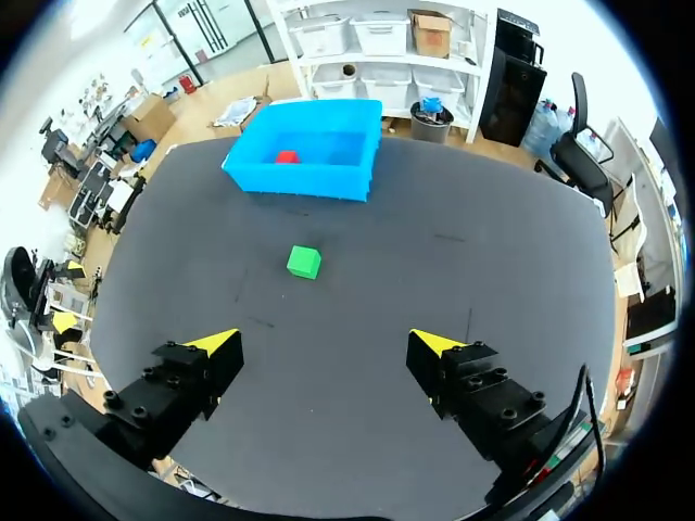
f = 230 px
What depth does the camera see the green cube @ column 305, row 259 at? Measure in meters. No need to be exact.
0.27
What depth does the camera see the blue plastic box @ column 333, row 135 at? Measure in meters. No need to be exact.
0.38
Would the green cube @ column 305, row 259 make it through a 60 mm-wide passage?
Yep
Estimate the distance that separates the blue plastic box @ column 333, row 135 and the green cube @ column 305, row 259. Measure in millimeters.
253
